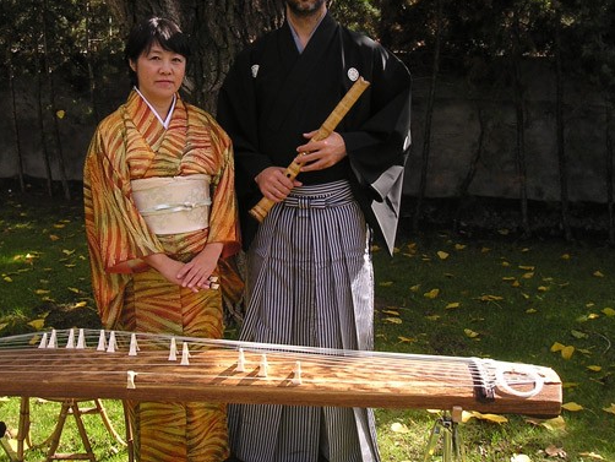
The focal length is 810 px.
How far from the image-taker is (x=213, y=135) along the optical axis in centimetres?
340

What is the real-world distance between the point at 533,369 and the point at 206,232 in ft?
4.59

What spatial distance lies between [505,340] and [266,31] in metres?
2.53

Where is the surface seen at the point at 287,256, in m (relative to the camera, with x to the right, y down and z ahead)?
(-0.09, 0.11, 3.55)

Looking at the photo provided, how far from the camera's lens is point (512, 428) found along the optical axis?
13.7ft

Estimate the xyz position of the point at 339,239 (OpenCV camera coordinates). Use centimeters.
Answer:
(14, 4, 353)

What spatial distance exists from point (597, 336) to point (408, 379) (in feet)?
10.2

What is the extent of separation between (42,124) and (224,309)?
204 inches

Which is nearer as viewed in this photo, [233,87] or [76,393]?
[76,393]

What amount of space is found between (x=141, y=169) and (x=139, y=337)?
0.67 m

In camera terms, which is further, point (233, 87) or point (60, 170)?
point (60, 170)

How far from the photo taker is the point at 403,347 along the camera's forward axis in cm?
523

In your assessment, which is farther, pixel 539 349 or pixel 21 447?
pixel 539 349

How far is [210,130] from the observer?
3.40m

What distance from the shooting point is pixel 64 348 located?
9.77ft

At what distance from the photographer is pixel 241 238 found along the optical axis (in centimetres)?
356

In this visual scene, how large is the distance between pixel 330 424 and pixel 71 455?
3.73 ft

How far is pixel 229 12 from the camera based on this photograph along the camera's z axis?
4651mm

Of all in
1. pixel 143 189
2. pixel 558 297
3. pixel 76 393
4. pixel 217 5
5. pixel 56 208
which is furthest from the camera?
pixel 56 208

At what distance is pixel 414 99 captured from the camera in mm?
8223

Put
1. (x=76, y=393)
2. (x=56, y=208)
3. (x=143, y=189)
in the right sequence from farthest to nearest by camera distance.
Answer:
(x=56, y=208), (x=143, y=189), (x=76, y=393)

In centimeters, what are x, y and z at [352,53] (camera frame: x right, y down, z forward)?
(19, -77, 347)

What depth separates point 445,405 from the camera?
270cm
